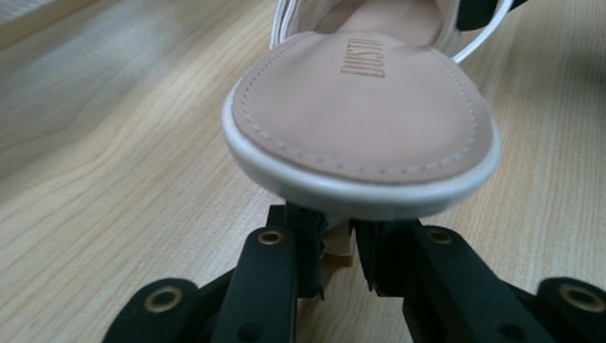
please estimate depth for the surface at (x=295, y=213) That's 7.6 cm.
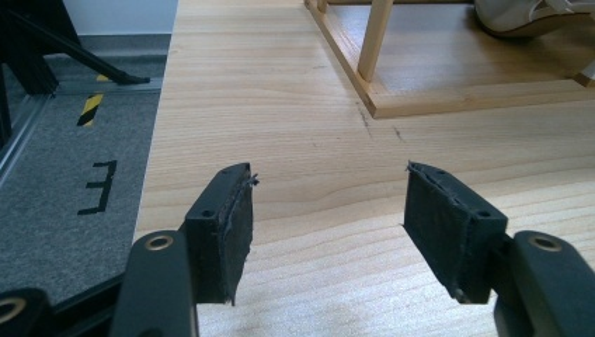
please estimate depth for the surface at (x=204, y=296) That's 7.3 cm.
